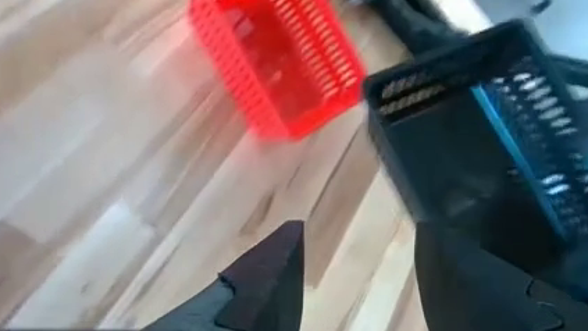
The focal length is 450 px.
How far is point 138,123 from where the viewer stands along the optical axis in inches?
13.60

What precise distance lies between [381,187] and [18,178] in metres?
0.316

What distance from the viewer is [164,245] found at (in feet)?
1.104

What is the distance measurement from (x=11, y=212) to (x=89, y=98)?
0.092m

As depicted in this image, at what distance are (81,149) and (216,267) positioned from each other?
0.423 feet

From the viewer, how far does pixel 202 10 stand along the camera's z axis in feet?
1.187

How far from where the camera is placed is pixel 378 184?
46.6 cm

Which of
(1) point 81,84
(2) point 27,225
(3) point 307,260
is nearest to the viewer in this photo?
(2) point 27,225

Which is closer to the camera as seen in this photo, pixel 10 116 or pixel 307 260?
pixel 10 116

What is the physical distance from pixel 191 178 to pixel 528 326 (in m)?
0.319

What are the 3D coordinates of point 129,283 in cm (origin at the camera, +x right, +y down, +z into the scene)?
(-11.2, 8.1, 31.9)

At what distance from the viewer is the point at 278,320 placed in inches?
2.91

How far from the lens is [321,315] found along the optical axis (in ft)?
1.293

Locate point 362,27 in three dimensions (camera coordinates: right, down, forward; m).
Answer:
(0.078, -0.157, 0.507)

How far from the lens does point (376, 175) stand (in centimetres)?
46.7

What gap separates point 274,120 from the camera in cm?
36.2

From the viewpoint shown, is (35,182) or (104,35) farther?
(104,35)

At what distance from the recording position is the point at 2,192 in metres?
0.292

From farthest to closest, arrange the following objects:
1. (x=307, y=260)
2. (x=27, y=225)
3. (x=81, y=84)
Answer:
(x=307, y=260), (x=81, y=84), (x=27, y=225)

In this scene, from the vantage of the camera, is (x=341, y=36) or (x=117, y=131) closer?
(x=117, y=131)

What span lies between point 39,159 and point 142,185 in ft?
0.220

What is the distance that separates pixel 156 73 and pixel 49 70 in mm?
73

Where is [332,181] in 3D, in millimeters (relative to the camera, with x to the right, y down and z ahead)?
(38, 15, 434)
